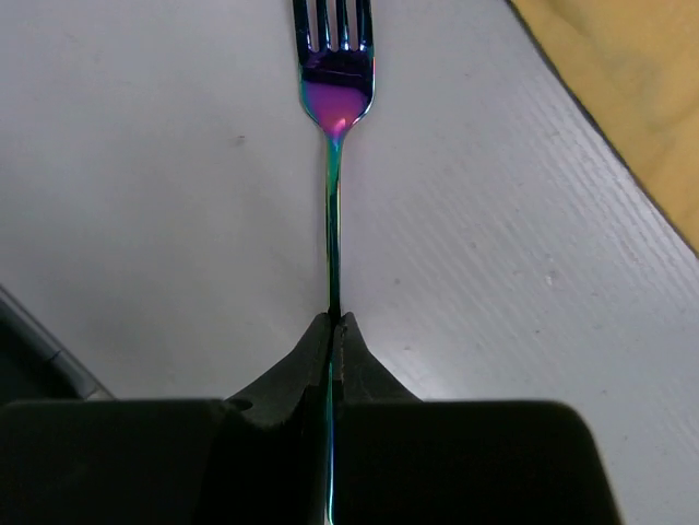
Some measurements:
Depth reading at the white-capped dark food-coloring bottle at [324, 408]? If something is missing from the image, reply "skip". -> skip
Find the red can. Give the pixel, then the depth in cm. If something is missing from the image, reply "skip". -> skip
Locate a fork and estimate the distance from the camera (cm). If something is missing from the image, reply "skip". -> [334, 104], 13.2 cm
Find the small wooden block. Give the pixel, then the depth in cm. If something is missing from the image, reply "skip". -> skip
